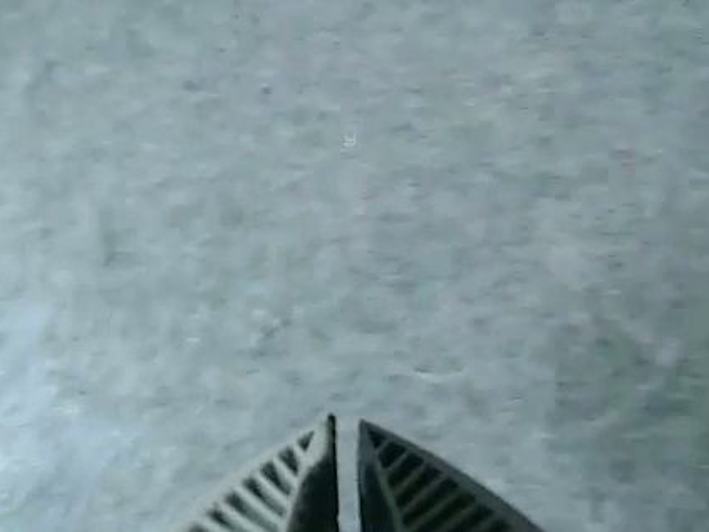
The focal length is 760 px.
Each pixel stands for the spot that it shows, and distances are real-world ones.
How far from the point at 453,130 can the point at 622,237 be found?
2.90 inches

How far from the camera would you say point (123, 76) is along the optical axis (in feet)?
1.05

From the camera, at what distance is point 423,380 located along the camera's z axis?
25.3 cm

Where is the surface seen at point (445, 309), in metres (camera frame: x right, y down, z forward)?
(0.031, 0.015, 0.259)

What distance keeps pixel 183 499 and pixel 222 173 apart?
0.12m

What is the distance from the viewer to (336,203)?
281 millimetres

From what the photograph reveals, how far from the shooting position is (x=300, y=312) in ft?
0.89

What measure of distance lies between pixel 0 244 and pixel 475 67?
194mm

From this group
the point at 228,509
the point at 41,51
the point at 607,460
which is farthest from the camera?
the point at 41,51

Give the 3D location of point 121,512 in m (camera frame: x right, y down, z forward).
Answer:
(-0.079, 0.084, 0.261)

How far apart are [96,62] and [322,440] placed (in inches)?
9.98

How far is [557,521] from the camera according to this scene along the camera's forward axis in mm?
229

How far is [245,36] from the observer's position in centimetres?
31.5

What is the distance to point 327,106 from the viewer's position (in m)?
0.30

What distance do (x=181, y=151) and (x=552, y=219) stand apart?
14.4cm

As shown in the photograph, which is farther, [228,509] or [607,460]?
[607,460]

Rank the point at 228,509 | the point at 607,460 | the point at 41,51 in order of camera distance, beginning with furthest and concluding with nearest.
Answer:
the point at 41,51 > the point at 607,460 > the point at 228,509

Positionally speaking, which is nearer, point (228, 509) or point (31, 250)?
point (228, 509)

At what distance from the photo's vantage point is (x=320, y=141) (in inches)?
11.49

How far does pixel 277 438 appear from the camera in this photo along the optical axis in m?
0.26

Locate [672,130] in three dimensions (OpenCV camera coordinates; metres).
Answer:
(0.113, -0.048, 0.265)

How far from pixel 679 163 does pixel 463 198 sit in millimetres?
77

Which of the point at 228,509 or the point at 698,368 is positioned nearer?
the point at 228,509
